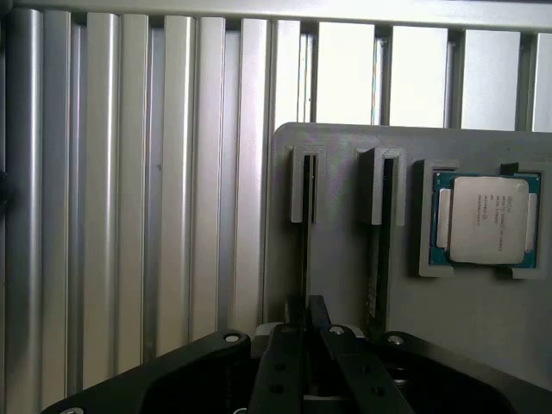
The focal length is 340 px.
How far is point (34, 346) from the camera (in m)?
0.180
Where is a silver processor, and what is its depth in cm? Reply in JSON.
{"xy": [489, 218], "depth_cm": 16.1}
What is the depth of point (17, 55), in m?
0.175
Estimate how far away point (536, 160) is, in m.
0.175
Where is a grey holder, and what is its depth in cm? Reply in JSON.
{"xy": [483, 328], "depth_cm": 17.7}
